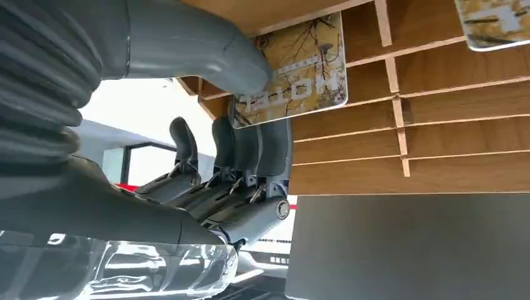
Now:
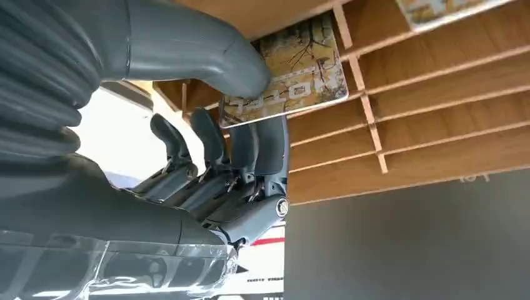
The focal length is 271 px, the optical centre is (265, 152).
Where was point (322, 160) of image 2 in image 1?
[342, 158]
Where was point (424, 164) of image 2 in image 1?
[452, 173]
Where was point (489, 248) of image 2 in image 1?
[508, 263]
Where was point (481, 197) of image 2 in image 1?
[510, 208]
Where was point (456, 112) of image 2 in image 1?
[500, 123]
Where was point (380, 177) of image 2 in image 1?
[402, 180]
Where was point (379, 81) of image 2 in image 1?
[416, 85]
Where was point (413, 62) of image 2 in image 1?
[460, 67]
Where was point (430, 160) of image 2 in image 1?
[460, 170]
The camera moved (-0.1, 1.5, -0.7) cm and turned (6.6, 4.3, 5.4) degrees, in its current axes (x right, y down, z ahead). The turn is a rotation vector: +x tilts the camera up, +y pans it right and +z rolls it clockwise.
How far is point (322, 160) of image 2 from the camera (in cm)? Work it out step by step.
Same point in image 1: (342, 158)
Lens distortion: small
Corrected for the turn = (342, 158) rotated by (-6.6, -4.3, -5.4) degrees = (323, 183)
Shift in y = 183 - 160 = 23 px
Pixels from centre = 183 - 152 = 31 px
Depth = (focal length * move down - pixels from centre * move ahead) / shift = (271 * 1.5 - 31 * (-0.7)) / 23 = (406.5 - (-21.7)) / 23 = 428.2 / 23 = 18.6 cm
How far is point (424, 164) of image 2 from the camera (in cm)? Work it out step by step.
Same point in image 1: (452, 173)
Lens distortion: small
Corrected for the turn = (452, 173) rotated by (-6.6, -4.3, -5.4) degrees = (428, 187)
Shift in y = 187 - 164 = 23 px
Pixels from centre = 187 - 152 = 35 px
Depth = (focal length * move down - pixels from centre * move ahead) / shift = (271 * 1.5 - 35 * (-0.7)) / 23 = (406.5 - (-24.5)) / 23 = 431 / 23 = 18.7 cm
